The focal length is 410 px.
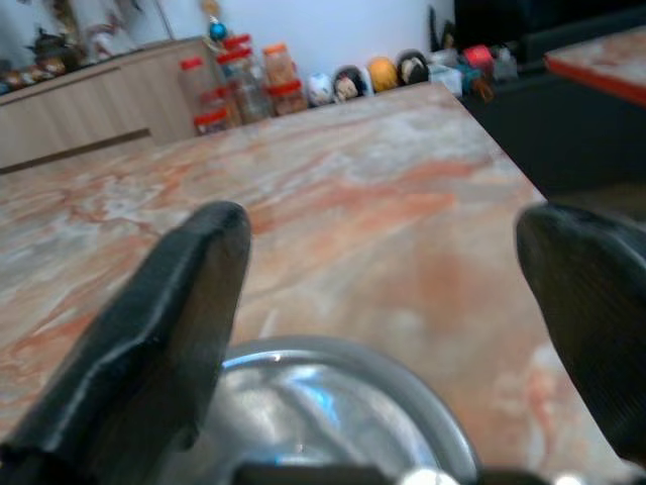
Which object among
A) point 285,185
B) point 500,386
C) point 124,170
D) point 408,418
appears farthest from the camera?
point 124,170

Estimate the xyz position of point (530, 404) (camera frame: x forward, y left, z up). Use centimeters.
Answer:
(14.8, -7.8, -6.1)

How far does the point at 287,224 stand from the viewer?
33.5 cm

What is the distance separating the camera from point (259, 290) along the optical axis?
25.9 cm

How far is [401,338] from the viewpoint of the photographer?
19.3cm

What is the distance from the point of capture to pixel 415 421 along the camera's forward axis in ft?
0.367

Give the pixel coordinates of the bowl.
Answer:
(333, 405)

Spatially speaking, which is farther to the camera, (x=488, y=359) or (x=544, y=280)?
(x=488, y=359)

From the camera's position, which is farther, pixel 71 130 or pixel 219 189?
pixel 71 130

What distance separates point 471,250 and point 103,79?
3.384 ft

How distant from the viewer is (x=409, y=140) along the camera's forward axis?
435 millimetres

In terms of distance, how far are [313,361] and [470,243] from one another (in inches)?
5.84

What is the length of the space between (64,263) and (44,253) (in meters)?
0.060

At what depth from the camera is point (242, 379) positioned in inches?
5.65

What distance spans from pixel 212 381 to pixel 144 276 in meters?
0.027

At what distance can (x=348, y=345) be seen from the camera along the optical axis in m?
0.138

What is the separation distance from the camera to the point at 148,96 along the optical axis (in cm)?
104.8

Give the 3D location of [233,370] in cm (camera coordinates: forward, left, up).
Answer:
(14.4, 3.1, -4.7)
